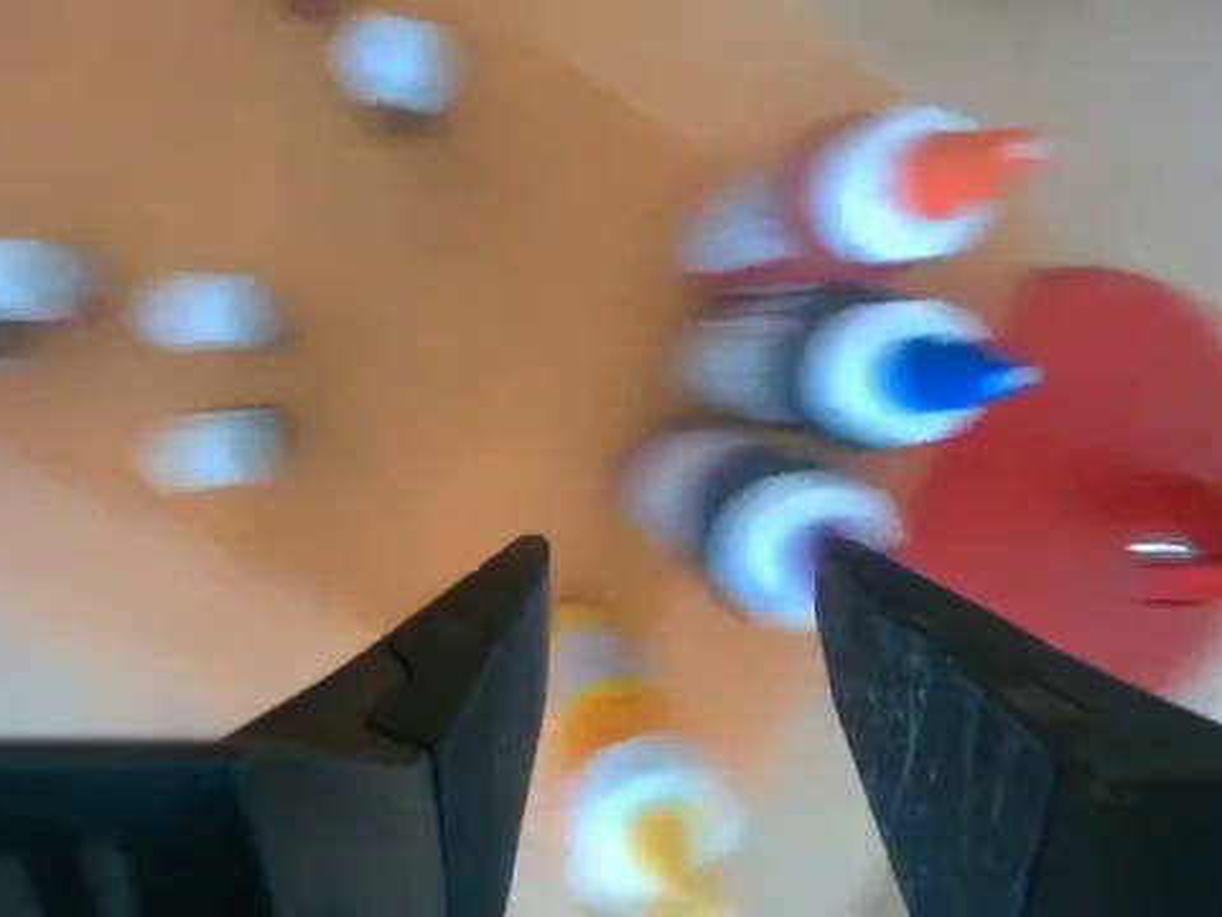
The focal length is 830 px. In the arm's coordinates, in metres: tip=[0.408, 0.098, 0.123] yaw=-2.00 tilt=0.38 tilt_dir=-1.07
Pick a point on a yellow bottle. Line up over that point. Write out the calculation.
Yellow bottle: at (640, 816)
Going straight down, the gripper lands at: (530, 494)
Error right in the image ≈ 0.007 m
Error up in the image ≈ -0.051 m
Image right, in the arm's axes = (cos(yaw), sin(yaw)) = (cos(-2.00), sin(-2.00)) = (-0.416, -0.909)
Image up, in the arm's axes = (-sin(yaw), cos(yaw)) = (0.909, -0.416)
Move = error right × image right + error up × image up = 0.007 × (-0.416, -0.909) + (-0.051) × (0.909, -0.416) = (-0.049, 0.015) m
Goal = tip + move = (0.408, 0.098) + (-0.049, 0.015) = (0.359, 0.113) m
Length of the move = √((-0.049)² + 0.015²) = 0.051 m
Already lined up (within 0.02 m)? 0.051 ≥ 0.02, so no
